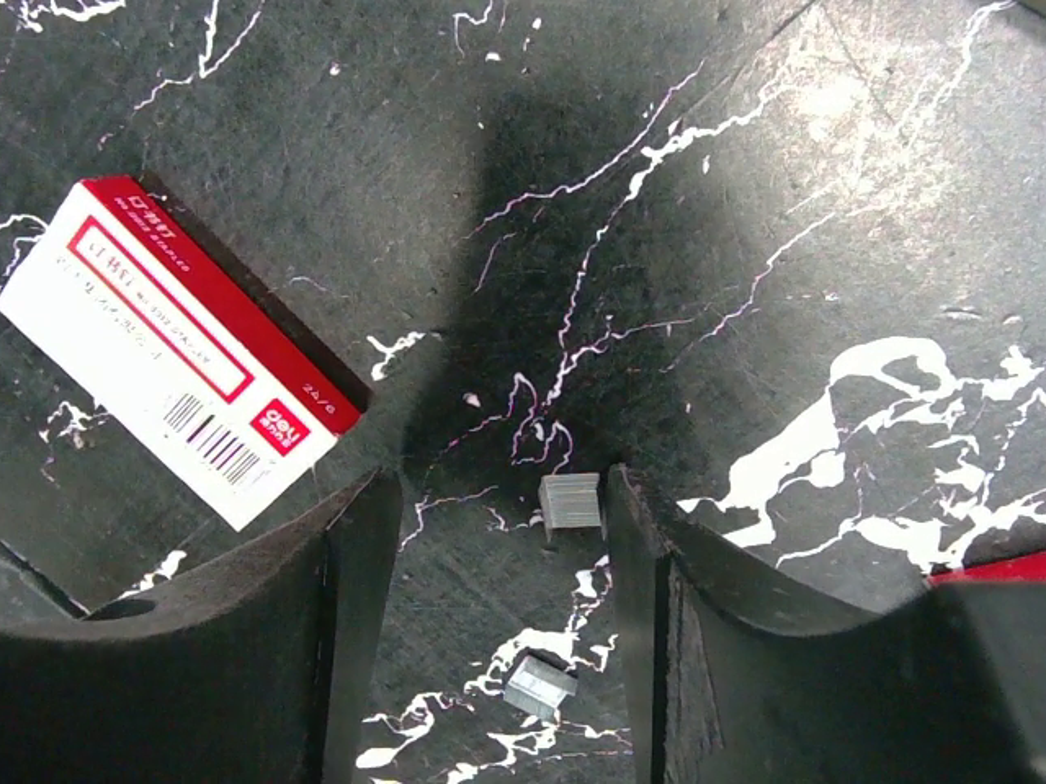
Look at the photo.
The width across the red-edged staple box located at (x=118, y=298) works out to 0.039 m.
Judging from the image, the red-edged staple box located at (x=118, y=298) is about 0.067 m long.
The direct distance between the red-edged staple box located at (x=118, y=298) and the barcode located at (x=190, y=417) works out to 0.027 m.
